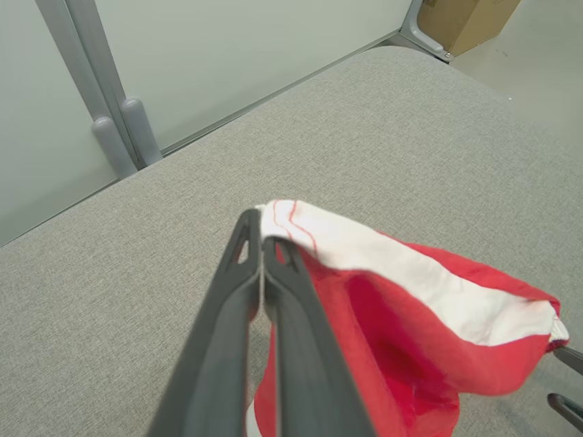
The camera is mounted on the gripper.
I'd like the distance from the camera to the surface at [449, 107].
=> It's 46.3 cm away.
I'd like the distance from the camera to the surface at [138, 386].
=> It's 24.0 cm away.
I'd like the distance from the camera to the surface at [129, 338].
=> It's 25.5 cm away.
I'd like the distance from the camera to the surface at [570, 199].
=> It's 41.1 cm away.
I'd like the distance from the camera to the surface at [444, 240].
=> It's 34.7 cm away.
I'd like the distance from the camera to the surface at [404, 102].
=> It's 45.4 cm away.
